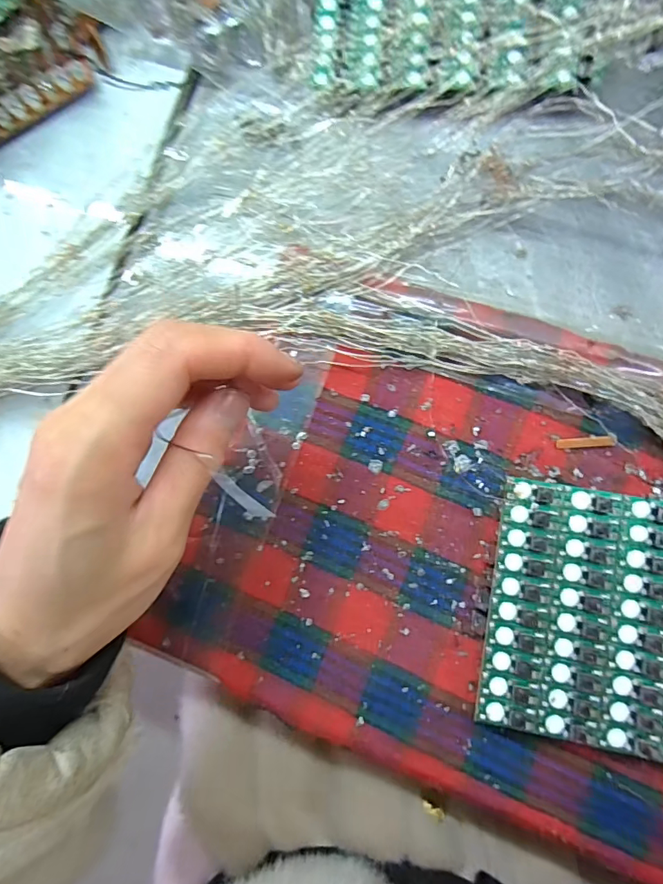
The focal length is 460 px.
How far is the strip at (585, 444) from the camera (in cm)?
19.5
